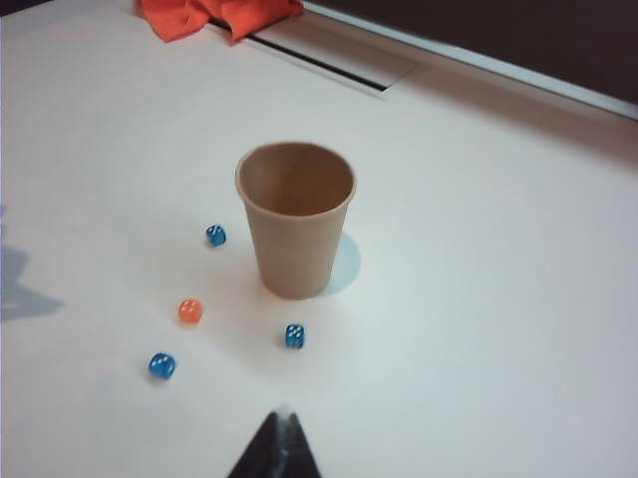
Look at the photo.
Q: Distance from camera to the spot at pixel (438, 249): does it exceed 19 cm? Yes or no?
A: Yes.
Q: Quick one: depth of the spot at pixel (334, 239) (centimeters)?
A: Somewhere near 28.5 cm.
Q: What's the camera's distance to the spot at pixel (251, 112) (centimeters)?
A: Close to 49.3 cm.
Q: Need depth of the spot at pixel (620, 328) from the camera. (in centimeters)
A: 32.0 cm, roughly.
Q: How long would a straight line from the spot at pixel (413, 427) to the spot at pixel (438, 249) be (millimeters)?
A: Estimated: 147 mm.
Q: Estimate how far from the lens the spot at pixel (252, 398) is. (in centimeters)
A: Looks like 27.2 cm.
